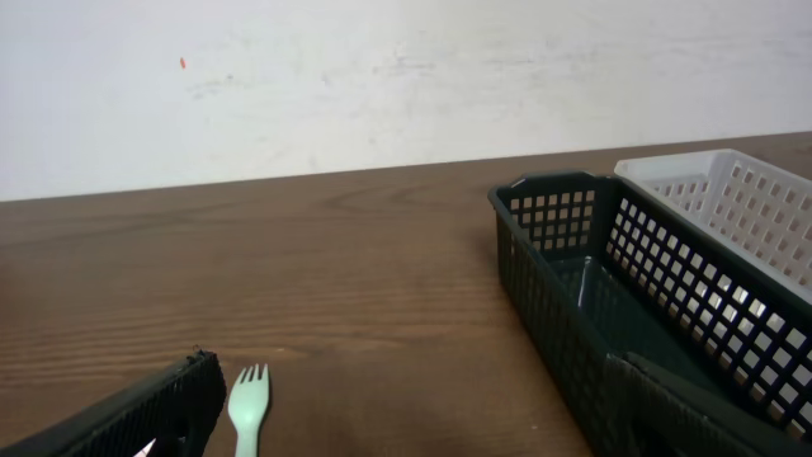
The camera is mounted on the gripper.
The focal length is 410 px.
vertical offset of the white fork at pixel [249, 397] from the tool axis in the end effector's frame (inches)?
The gripper's vertical error to the white fork at pixel [249, 397], expressed in its own frame, is 6.0 in down.
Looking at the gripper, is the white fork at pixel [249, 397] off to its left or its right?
left
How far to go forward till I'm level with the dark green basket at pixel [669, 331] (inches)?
Roughly 7.0 in ahead of the tips.
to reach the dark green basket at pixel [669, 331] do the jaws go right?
Yes
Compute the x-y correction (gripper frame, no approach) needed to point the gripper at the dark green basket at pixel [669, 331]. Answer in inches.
The gripper should go 7.9 in to the right and 5.4 in down.
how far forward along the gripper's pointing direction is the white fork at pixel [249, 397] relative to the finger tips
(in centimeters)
12.7 cm from the fingertips.
